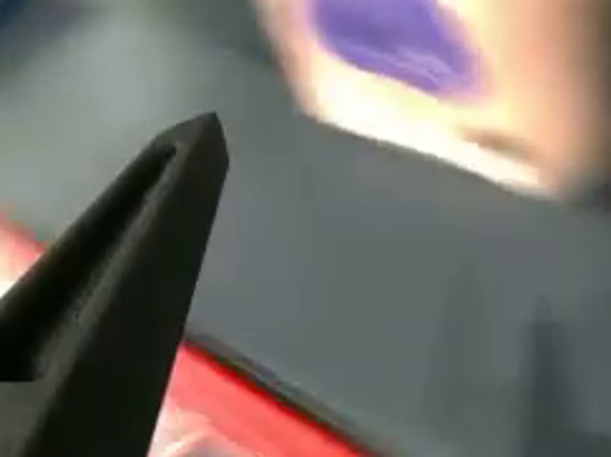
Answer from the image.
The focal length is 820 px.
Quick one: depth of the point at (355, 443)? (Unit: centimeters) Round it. Approximately 33 centimeters.
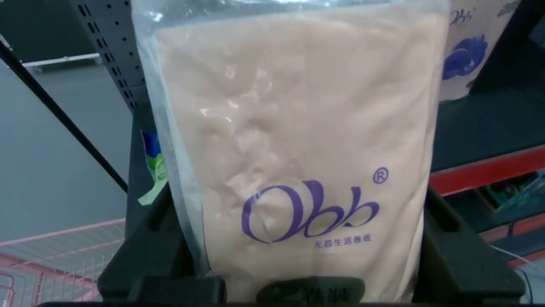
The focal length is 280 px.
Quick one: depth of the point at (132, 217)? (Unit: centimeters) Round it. Approximately 38 centimeters.
